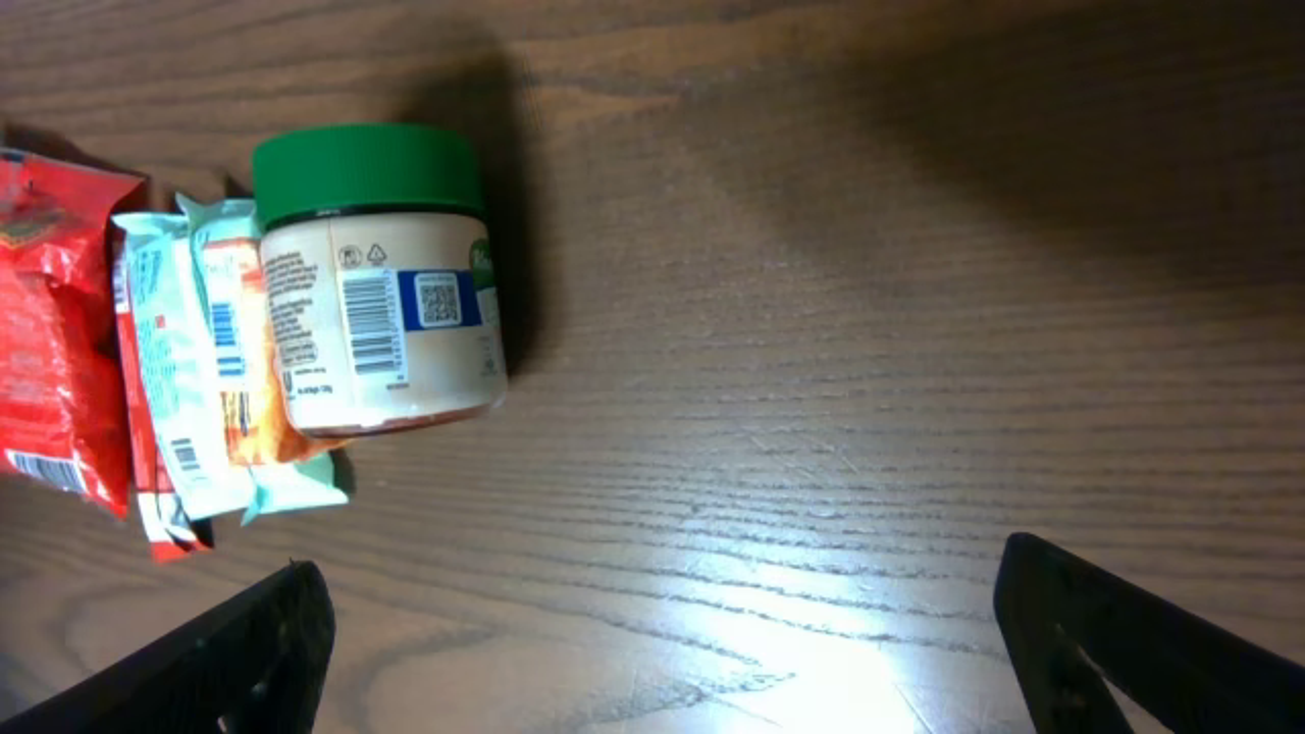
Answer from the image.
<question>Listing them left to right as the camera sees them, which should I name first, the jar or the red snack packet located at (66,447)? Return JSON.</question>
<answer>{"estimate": "the red snack packet"}</answer>
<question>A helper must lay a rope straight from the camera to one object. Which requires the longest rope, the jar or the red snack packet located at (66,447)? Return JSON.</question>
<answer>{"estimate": "the red snack packet"}</answer>
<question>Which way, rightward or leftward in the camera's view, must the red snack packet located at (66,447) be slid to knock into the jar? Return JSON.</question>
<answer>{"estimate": "rightward"}</answer>
